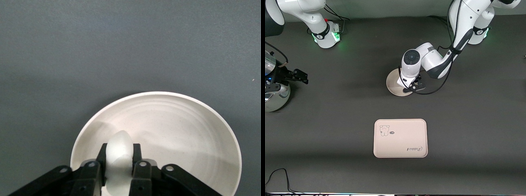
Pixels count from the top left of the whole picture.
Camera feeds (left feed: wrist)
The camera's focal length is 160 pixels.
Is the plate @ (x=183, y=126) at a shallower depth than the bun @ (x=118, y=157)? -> No.
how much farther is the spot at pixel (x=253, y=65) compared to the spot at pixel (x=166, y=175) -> 7.4 centimeters.
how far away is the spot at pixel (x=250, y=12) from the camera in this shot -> 16.7 centimeters.
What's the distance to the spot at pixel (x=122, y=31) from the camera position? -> 17.4 centimeters.
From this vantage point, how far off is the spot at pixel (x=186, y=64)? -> 18.1 centimeters.
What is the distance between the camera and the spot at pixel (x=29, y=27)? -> 17.5 centimeters.
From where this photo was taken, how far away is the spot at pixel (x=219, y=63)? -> 18.0 centimeters.
